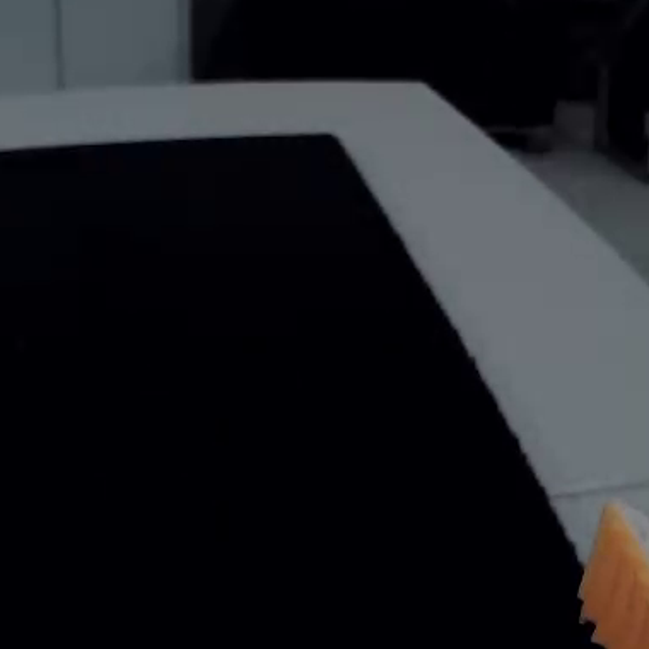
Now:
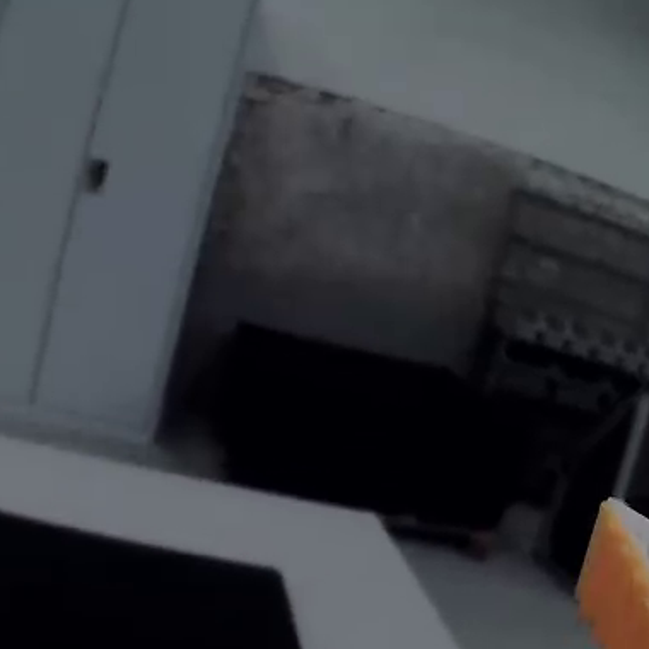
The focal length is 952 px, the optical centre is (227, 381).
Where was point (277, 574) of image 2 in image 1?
[334, 138]
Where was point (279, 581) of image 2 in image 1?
[337, 144]
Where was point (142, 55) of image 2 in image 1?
out of view
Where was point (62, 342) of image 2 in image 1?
[77, 33]
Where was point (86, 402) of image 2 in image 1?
[115, 82]
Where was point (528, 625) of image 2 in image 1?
[606, 212]
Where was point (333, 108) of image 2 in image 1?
out of view
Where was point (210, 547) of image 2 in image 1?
[260, 133]
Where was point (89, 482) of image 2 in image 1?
[120, 106]
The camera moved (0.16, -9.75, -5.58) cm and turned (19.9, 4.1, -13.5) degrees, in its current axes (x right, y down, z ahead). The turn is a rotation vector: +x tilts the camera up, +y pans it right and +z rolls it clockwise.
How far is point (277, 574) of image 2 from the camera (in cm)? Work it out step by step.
Same point in image 1: (334, 138)
Lens distortion: too large to triangulate
Depth by eye ≈ 96.6 cm
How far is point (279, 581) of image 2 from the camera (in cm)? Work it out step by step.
Same point in image 1: (337, 144)
Lens distortion: too large to triangulate
Depth by eye ≈ 94.9 cm
